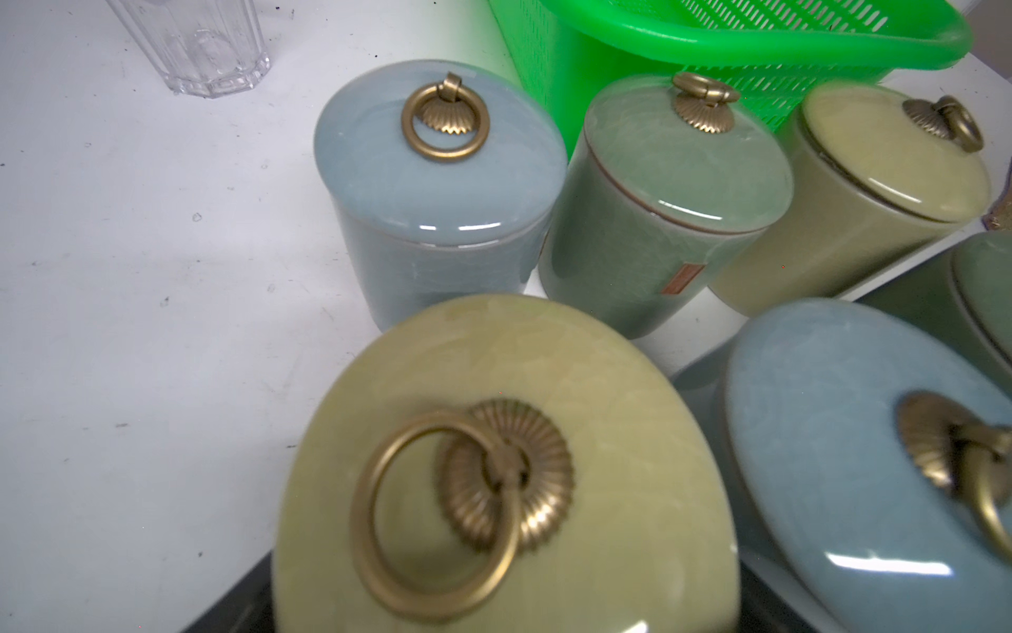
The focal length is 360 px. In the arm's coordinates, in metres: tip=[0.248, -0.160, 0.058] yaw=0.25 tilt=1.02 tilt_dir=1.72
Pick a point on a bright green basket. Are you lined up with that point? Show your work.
Bright green basket: pixel (775, 47)
Spot straight below the gripper: (500, 510)
Gap right in the picture ≈ 0.114 m
Gap up in the picture ≈ 0.162 m
Picture right, in the arm's axes = (cos(yaw), sin(yaw)) = (cos(0.25), sin(0.25)) = (0.969, 0.247)
Picture up, in the arm's axes = (-sin(yaw), cos(yaw)) = (-0.247, 0.969)
Move = gap right × picture right + gap up × picture up = 0.114 × (0.969, 0.247) + 0.162 × (-0.247, 0.969) = (0.070, 0.185) m
Goal = tip + move = (0.248, -0.160) + (0.070, 0.185) = (0.318, 0.025) m
Length of the move = √(0.070² + 0.185²) = 0.198 m
Lined up (within 0.02 m)? 0.198 ≥ 0.02, so no
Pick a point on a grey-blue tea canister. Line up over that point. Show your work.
Grey-blue tea canister: pixel (852, 420)
Spot straight below the gripper: (500, 510)
Gap right in the picture ≈ 0.068 m
Gap up in the picture ≈ 0.013 m
Picture right, in the arm's axes = (cos(yaw), sin(yaw)) = (cos(0.25), sin(0.25)) = (0.969, 0.247)
Picture up, in the arm's axes = (-sin(yaw), cos(yaw)) = (-0.247, 0.969)
Move = gap right × picture right + gap up × picture up = 0.068 × (0.969, 0.247) + 0.013 × (-0.247, 0.969) = (0.063, 0.029) m
Goal = tip + move = (0.248, -0.160) + (0.063, 0.029) = (0.311, -0.131) m
Length of the move = √(0.063² + 0.029²) = 0.069 m
Lined up to begin with (within 0.02 m)? 0.069 ≥ 0.02, so no
